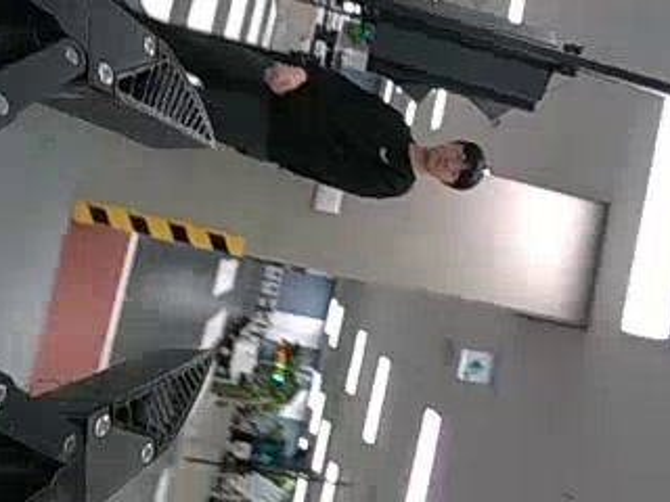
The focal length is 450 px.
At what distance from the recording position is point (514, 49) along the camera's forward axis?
5.323 ft

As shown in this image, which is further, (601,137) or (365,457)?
(365,457)

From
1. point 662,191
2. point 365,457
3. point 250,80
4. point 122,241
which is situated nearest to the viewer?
point 250,80

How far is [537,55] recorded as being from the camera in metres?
1.623

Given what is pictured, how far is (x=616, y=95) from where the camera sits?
2.579m

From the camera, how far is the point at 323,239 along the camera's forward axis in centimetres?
226.8

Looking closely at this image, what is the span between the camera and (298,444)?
9.602 meters

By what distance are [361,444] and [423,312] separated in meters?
2.499

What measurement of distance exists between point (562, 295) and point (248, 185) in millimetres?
1739

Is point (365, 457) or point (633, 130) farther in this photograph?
point (365, 457)

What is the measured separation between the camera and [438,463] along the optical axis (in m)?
3.987

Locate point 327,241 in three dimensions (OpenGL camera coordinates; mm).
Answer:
(-32, 47, -2269)

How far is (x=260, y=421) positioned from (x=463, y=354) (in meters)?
7.291

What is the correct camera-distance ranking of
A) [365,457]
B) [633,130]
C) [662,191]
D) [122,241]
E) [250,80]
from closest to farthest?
[250,80], [662,191], [633,130], [122,241], [365,457]

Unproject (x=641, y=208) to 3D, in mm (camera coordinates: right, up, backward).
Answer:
(1547, 217, -2162)

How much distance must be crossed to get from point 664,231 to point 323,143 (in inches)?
62.43

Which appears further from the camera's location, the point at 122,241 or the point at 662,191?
the point at 122,241

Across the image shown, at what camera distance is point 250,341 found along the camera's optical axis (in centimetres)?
892.8

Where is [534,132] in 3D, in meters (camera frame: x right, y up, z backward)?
(1.615, 0.957, -3.536)

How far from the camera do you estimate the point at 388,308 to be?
7.320 metres

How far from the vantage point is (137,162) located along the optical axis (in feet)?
7.221

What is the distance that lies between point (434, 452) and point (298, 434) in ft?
20.340

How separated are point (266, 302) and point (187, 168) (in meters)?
10.469
